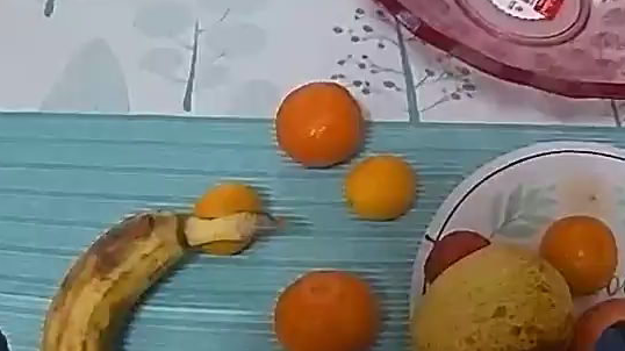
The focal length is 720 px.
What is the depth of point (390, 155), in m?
0.383
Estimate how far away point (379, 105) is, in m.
0.403
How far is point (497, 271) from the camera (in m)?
0.279
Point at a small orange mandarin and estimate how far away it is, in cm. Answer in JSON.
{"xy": [317, 117], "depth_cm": 35.4}
